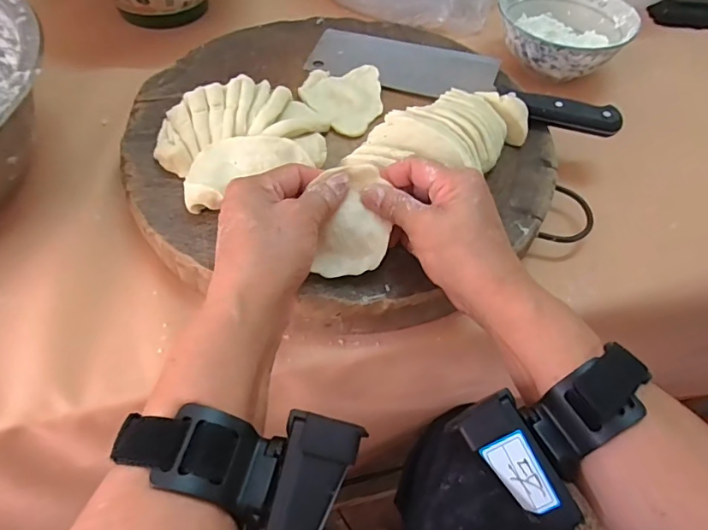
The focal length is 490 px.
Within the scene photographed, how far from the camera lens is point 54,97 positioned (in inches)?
18.93

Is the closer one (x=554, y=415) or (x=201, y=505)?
(x=201, y=505)

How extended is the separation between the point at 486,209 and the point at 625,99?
0.40m

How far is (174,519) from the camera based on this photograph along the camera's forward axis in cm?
19.7

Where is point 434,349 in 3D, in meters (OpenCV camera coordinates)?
(0.060, 0.062, 0.356)

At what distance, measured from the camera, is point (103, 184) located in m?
0.42

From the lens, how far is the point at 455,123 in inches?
14.48

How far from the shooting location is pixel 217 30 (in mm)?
601

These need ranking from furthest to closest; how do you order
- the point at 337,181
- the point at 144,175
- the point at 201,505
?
the point at 144,175, the point at 337,181, the point at 201,505

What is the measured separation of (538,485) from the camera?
0.24 meters

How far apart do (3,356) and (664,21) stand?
0.81m

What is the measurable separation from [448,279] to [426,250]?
0.02 metres

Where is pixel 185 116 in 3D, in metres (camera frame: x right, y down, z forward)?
(-0.130, -0.115, 0.382)

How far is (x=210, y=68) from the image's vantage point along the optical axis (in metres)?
0.47

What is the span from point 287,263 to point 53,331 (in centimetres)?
19.5

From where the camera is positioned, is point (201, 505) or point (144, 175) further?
point (144, 175)

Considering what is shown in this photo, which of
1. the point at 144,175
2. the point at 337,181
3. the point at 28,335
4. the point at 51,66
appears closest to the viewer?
the point at 337,181

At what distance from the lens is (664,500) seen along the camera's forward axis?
0.22m

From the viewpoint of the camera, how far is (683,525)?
21.6cm

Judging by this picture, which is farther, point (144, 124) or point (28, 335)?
point (144, 124)

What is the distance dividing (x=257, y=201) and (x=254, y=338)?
3.03 inches

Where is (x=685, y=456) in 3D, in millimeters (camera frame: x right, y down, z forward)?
(161, 93, 229)

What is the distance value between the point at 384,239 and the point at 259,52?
0.910ft
